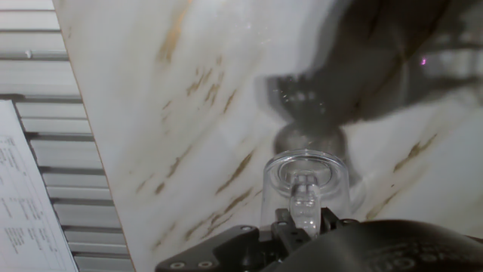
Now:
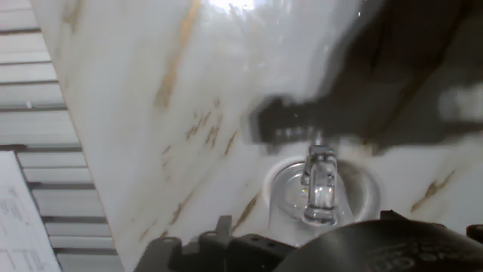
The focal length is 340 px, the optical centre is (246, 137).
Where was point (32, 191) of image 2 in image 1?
[29, 141]
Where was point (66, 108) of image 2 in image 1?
[68, 59]
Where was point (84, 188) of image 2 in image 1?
[83, 140]
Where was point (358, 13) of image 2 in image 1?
out of view
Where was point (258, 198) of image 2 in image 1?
[253, 155]
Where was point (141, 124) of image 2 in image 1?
[143, 78]
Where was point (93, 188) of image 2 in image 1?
[93, 141]
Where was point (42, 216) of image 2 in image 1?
[39, 166]
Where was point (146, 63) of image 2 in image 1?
[150, 16]
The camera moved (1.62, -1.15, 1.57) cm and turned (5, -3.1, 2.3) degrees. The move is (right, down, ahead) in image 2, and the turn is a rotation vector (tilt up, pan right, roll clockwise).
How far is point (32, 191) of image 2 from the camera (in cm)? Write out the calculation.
Same point in image 1: (29, 141)
Lens distortion: small
With the camera's turn undone = (29, 141) rotated by (-5, 3.1, -2.3) degrees = (54, 178)
Disparity in x = 54 - 32 = 22 px
Pixels from centre = 54 - 246 = -192 px
Depth = (focal length × move right - pixels from centre × move ahead) / disparity = (340 × 1.62 - (-192) × 1.57) / 22 = (550.8 - (-301.44)) / 22 = 852.24 / 22 = 38.7 cm
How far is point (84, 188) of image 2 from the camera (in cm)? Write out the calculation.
Same point in image 1: (83, 140)
Lens distortion: small
With the camera's turn undone = (83, 140) rotated by (-5, 3.1, -2.3) degrees = (105, 175)
Disparity in x = 105 - 84 = 21 px
Pixels from centre = 105 - 246 = -141 px
Depth = (focal length × move right - pixels from centre × move ahead) / disparity = (340 × 1.62 - (-141) × 1.57) / 21 = (550.8 - (-221.37)) / 21 = 772.17 / 21 = 36.8 cm
